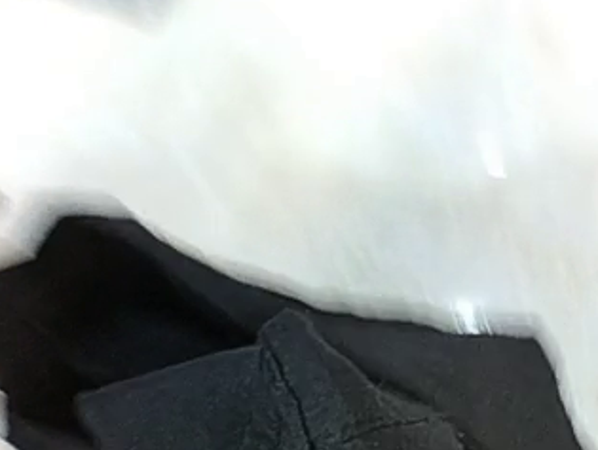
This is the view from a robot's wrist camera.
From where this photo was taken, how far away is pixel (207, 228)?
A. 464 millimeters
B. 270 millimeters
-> A
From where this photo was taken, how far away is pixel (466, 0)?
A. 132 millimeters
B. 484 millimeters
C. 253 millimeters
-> B
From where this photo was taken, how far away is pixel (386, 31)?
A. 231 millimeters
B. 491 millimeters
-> B
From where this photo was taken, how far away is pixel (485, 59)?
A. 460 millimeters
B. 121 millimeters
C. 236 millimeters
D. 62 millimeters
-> A
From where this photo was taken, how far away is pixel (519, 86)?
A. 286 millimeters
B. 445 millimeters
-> B
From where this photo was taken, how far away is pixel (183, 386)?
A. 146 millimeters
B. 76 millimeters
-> A
